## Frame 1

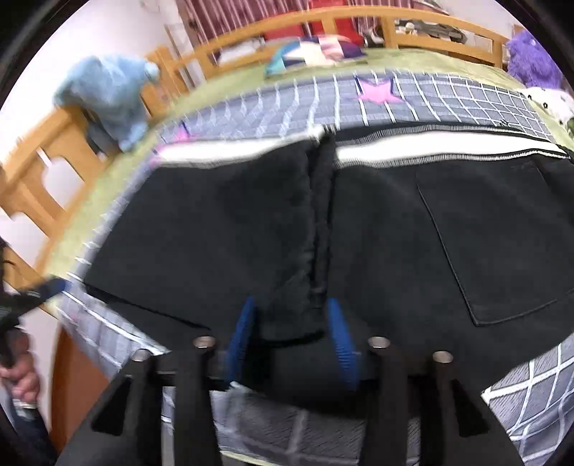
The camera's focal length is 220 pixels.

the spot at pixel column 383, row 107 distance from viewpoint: 300 mm
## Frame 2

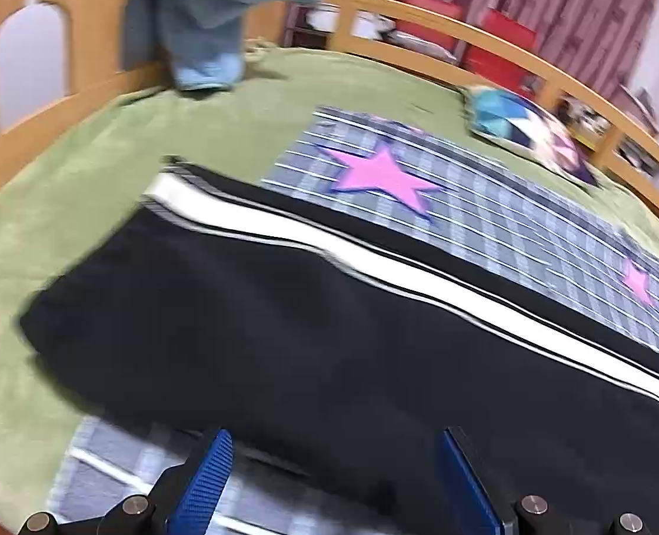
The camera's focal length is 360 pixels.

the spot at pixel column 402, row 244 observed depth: 319 mm
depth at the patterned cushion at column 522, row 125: 723 mm
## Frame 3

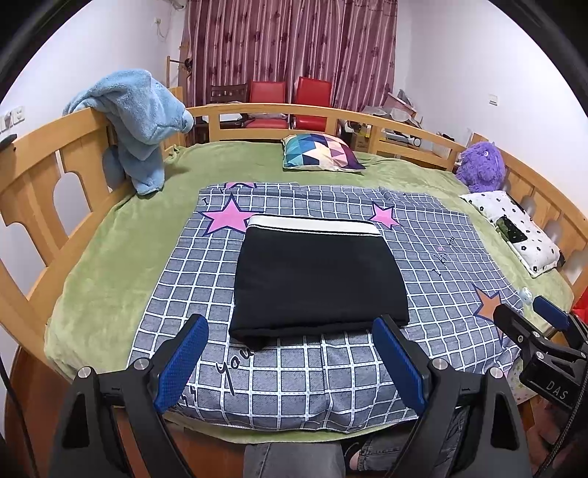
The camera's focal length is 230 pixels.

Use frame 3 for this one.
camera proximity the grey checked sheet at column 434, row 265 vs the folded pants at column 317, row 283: the folded pants
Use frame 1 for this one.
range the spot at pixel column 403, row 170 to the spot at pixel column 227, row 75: 1100 mm
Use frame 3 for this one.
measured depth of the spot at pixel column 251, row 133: 1127 mm
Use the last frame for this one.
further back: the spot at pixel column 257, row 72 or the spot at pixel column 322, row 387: the spot at pixel column 257, row 72
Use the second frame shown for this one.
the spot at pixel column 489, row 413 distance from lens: 217 mm
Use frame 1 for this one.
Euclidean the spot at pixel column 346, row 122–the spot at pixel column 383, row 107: 88 mm
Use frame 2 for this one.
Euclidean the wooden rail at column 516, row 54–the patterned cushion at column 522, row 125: 364 mm
